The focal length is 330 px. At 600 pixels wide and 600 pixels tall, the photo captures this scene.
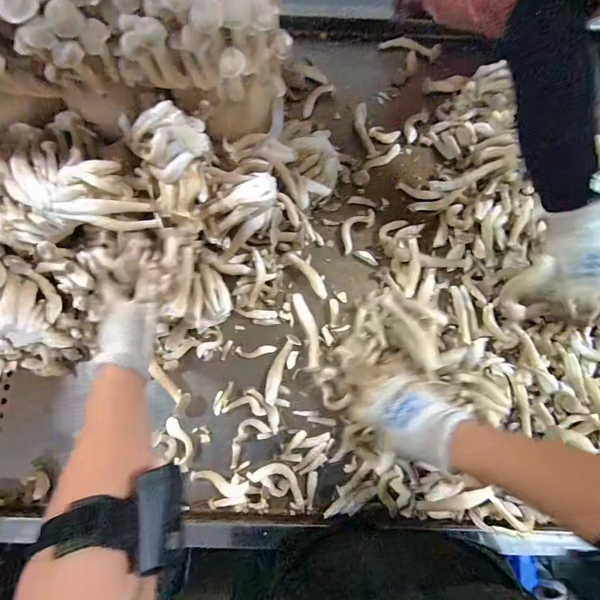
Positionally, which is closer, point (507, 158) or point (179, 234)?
point (179, 234)

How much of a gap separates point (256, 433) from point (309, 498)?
4.52 inches

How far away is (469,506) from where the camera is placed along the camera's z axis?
466 mm

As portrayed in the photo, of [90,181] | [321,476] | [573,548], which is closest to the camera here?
[573,548]

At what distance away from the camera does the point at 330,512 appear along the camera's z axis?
0.458 meters

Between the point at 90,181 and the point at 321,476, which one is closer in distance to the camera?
the point at 90,181

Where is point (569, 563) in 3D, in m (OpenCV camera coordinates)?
(0.245, 0.240, 0.301)

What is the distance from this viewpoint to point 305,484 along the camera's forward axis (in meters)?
0.473

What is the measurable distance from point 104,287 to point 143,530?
0.935 feet

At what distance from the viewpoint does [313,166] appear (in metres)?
0.513

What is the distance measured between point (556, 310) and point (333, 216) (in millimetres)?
366

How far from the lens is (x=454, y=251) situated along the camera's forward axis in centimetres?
54.1

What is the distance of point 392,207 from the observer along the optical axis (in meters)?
0.560

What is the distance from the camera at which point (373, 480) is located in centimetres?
46.1

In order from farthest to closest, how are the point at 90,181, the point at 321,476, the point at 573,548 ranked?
1. the point at 321,476
2. the point at 90,181
3. the point at 573,548

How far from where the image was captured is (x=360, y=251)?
542mm

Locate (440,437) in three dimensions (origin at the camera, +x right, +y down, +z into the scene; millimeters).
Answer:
(158, 154, 371)

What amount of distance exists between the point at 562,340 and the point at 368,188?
0.386 metres

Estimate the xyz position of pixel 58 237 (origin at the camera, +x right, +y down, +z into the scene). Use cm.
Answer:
(-31.8, -8.3, 43.5)

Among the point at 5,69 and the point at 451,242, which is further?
the point at 451,242

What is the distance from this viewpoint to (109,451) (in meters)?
0.312

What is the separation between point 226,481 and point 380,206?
0.487 metres

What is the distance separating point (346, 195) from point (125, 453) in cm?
47.7
